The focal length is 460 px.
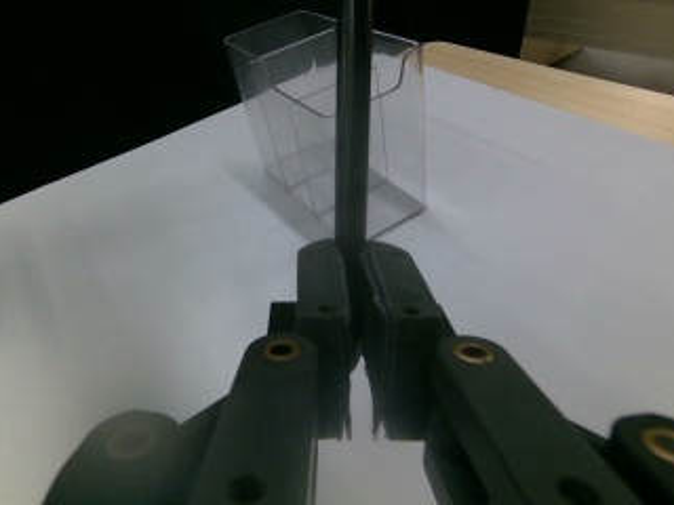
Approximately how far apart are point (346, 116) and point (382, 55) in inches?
7.37

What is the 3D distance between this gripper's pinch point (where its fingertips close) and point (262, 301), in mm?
147

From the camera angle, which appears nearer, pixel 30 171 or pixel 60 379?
pixel 60 379

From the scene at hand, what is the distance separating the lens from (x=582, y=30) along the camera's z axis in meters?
1.385

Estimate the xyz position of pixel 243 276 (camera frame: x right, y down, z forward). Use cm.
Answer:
(-5.6, 1.4, 26.9)

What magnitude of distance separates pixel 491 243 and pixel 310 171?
4.25 inches

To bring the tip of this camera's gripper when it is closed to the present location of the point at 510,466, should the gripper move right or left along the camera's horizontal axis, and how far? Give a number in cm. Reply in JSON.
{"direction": "right", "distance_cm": 1.7}

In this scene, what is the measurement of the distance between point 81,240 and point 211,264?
0.121 m

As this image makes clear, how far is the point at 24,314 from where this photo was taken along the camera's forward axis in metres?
0.278

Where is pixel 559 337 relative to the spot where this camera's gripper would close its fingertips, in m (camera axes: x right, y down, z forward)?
(0.096, 0.031, 0.094)

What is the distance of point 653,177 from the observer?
0.274 meters

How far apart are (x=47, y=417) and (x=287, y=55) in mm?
236

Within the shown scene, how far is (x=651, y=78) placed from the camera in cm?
153.6

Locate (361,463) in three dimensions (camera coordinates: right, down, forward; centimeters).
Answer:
(0.9, 8.3, 17.9)

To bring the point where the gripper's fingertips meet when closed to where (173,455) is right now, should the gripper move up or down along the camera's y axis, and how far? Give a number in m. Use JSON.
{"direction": "down", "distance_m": 0.017}

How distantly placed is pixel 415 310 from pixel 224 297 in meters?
0.200

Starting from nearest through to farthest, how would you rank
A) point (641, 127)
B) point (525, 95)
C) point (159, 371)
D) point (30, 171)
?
1. point (159, 371)
2. point (641, 127)
3. point (525, 95)
4. point (30, 171)

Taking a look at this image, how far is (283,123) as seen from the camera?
26.1 centimetres

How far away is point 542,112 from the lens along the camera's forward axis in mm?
348

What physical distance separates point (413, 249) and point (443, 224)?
27mm

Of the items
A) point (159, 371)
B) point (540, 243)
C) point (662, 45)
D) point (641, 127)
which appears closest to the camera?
point (159, 371)

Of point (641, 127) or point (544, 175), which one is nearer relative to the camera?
point (544, 175)

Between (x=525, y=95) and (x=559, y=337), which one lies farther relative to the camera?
(x=525, y=95)

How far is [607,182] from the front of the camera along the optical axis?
0.279 meters

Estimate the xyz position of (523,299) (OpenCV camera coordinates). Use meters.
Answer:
(0.089, 0.023, 0.225)

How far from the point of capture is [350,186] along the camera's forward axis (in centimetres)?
8.3

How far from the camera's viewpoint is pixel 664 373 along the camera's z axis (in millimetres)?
188
